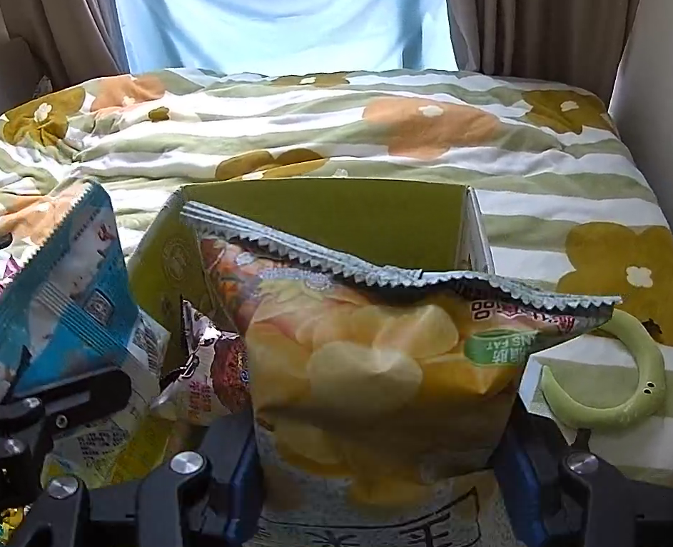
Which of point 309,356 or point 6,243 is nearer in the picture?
point 309,356

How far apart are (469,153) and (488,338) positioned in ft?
2.60

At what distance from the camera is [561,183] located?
2.324 feet

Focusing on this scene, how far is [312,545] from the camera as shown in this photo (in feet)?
0.33

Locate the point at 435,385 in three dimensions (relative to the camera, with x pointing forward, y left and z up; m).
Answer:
(0.078, -0.018, -0.021)

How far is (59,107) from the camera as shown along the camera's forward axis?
1071mm

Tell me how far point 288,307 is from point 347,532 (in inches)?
2.28

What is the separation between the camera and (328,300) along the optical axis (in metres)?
0.09

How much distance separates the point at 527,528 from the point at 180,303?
12.48 inches

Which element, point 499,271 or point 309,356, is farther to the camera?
point 499,271

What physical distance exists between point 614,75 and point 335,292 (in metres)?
1.32

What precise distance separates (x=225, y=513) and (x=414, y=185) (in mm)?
277

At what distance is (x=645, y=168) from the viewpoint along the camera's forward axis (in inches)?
34.02

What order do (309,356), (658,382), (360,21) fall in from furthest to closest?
(360,21), (658,382), (309,356)

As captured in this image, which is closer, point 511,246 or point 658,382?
point 658,382

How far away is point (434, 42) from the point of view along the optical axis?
1249 millimetres

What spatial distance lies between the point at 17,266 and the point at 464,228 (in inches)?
19.74

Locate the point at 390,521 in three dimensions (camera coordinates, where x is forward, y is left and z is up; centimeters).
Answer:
(9.0, -1.1, -5.8)

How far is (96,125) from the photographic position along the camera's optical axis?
3.540 ft

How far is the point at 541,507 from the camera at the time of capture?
0.219 ft

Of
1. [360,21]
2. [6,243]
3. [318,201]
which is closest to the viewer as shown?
[318,201]

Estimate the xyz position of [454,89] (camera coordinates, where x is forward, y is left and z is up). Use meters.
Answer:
(1.003, -0.291, 0.464)

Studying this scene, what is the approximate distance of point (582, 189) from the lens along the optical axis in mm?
688
